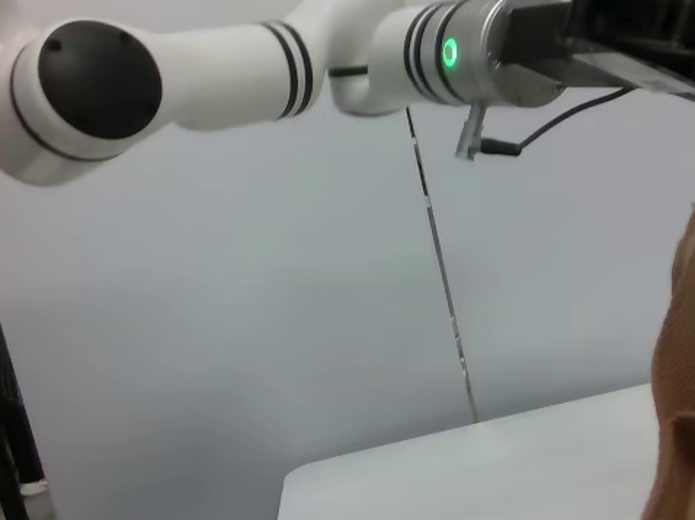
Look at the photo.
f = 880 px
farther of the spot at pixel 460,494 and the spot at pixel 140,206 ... the spot at pixel 140,206
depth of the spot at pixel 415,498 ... 70.1 centimeters
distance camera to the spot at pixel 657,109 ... 84.1 centimeters
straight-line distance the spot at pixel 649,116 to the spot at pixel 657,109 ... 1.1 centimeters
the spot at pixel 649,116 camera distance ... 84.1 centimeters
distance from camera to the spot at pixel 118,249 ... 81.5 centimeters
